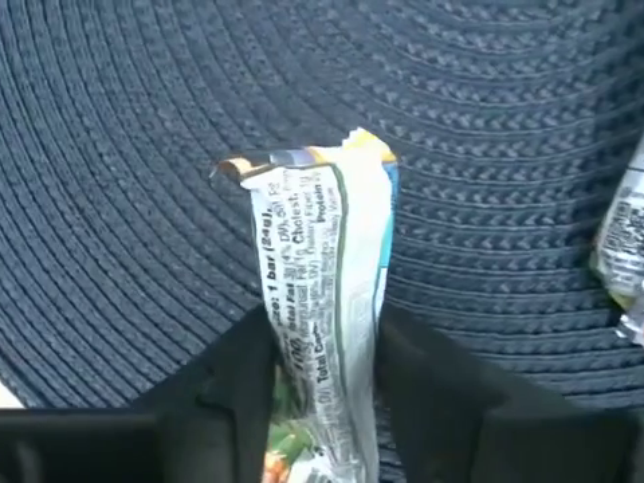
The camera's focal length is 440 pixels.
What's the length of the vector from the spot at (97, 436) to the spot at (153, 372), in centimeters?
around 9.2 centimeters
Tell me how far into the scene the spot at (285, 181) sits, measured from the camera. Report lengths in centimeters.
around 7.9 centimeters
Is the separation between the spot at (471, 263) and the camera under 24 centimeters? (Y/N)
Y
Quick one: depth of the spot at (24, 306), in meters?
around 0.120 meters
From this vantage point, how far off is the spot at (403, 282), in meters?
around 0.106 meters
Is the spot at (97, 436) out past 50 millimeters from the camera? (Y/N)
N
